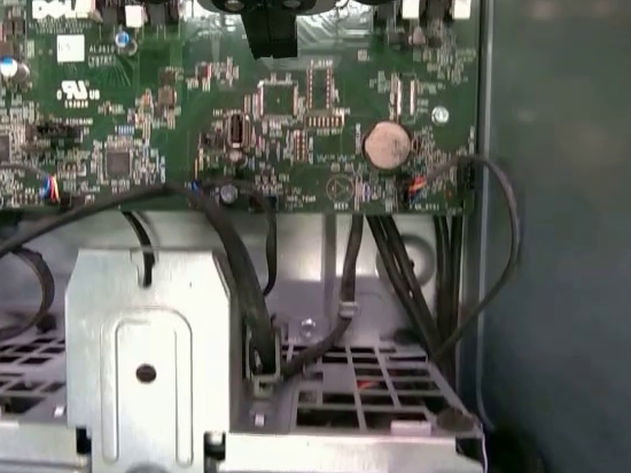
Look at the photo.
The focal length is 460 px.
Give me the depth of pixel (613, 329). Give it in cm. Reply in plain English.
Depth: 11.5 cm.
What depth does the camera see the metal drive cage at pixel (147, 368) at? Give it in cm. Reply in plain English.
Somewhere near 12.9 cm.
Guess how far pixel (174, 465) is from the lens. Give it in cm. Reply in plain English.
13.1 cm, roughly.
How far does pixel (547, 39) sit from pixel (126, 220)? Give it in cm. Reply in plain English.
Just about 19.1 cm.
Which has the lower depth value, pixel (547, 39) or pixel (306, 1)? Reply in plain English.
It looks like pixel (306, 1) is nearer.
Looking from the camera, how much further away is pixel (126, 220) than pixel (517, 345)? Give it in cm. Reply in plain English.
It's 5.2 cm farther away.
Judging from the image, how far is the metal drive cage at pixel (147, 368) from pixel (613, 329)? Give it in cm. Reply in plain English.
Just about 12.4 cm.
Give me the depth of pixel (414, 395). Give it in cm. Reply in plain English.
Depth: 16.3 cm.
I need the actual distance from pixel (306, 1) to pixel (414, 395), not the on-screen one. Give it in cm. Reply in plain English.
Looks like 13.1 cm.
